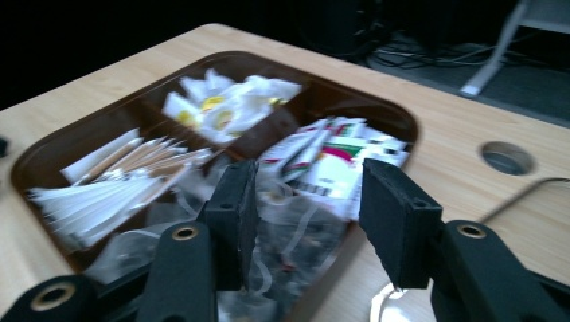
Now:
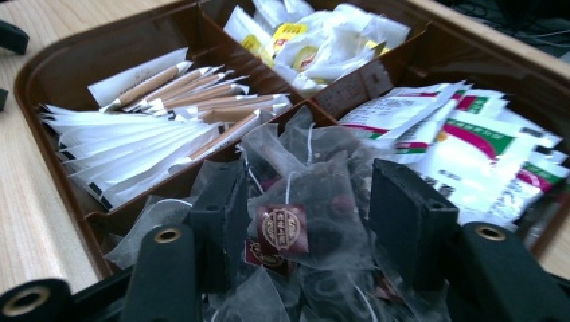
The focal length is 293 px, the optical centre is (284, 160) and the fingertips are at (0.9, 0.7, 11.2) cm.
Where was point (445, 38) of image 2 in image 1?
[324, 88]
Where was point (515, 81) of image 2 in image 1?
[374, 109]
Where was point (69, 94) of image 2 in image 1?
[50, 177]
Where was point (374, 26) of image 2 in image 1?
[276, 87]
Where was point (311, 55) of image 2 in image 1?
[228, 117]
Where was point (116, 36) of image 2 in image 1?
[82, 130]
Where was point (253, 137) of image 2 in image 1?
[186, 181]
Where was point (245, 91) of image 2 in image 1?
[182, 151]
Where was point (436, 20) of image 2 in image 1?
[315, 78]
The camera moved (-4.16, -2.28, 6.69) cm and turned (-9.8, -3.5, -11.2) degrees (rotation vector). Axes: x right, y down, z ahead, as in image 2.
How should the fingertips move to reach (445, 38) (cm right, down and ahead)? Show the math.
Same point in image 1: (324, 88)
Lens distortion: small
Corrected for the turn = (324, 88) rotated by (9.8, 3.5, 11.2) degrees = (365, 43)
Shift in x = 365 - 445 = -80 px
Pixels from centre = 365 - 284 = 81 px
Depth = (focal length * move right - pixels from centre * move ahead) / shift = (293 * (-4.16) - 81 * 6.69) / (-80) = (-1218.88 - 541.89) / (-80) = -1760.77 / (-80) = 22.0 cm
Right of the camera: about 12.2 cm
Down from the camera: about -9.3 cm
From the fingertips = (right, down, depth) - fingertips = (12.2, -9.3, 22.0) - (0.9, 0.7, 11.2) = (11.3, -10.0, 10.8) cm
Between the fingers? no
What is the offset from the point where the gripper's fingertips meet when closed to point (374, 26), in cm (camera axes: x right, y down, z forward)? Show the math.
Same point in image 1: (276, 87)
Lens distortion: small
Corrected for the turn = (276, 87) rotated by (9.8, 3.5, 11.2) degrees = (314, 33)
Shift in x = 314 - 374 = -60 px
Pixels from centre = 314 - 284 = 30 px
Depth = (focal length * move right - pixels from centre * move ahead) / shift = (293 * (-4.16) - 30 * 6.69) / (-60) = (-1218.88 - 200.7) / (-60) = -1419.58 / (-60) = 23.7 cm
Right of the camera: about 7.3 cm
Down from the camera: about -11.0 cm
From the fingertips = (right, down, depth) - fingertips = (7.3, -11.0, 23.7) - (0.9, 0.7, 11.2) = (6.4, -11.7, 12.5) cm
Between the fingers? no
